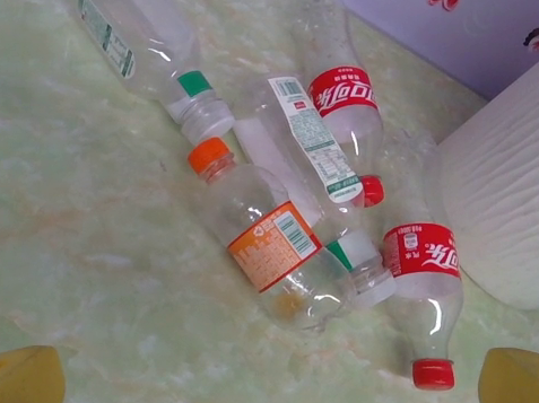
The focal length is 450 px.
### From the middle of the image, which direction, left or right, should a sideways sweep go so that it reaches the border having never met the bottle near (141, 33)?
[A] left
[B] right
B

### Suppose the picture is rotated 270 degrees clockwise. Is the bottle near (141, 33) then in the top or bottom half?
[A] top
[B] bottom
B

